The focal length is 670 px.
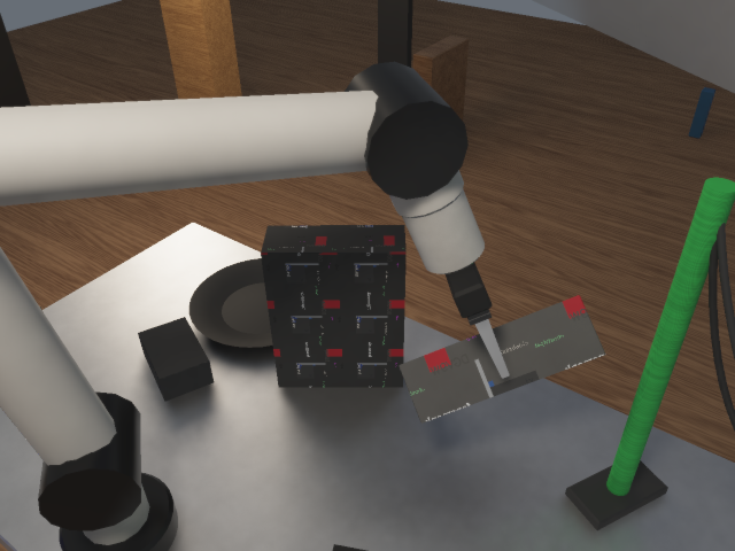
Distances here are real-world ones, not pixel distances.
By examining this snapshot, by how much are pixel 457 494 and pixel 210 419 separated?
31.9 centimetres

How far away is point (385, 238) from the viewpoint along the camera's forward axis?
0.775 m

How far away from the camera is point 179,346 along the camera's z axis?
0.891 metres

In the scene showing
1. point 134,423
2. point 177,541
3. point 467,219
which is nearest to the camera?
point 467,219

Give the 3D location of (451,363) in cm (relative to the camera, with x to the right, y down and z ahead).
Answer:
(8.7, 9.1, 68.9)

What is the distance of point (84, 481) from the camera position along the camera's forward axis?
0.586 metres

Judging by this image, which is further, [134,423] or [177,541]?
[177,541]

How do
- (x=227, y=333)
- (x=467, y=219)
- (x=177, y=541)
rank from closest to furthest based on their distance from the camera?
(x=467, y=219) < (x=177, y=541) < (x=227, y=333)

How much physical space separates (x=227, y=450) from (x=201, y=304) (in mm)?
273

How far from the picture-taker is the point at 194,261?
3.672 ft

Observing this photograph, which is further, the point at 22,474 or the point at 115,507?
the point at 22,474

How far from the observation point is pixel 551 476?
76.6cm

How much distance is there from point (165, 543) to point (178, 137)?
17.17 inches

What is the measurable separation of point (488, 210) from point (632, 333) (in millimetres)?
833

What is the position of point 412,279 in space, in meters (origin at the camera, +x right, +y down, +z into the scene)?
(0.161, 0.014, 2.365)

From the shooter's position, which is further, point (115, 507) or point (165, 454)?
point (165, 454)

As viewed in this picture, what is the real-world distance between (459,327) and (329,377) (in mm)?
1331

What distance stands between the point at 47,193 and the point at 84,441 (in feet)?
0.783

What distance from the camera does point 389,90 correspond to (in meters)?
0.547

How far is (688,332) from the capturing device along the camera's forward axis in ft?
6.962

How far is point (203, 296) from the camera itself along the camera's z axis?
3.338 ft

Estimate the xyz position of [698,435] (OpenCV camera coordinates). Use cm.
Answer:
(88.9, 43.0, 179.2)

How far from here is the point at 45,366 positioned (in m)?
0.535
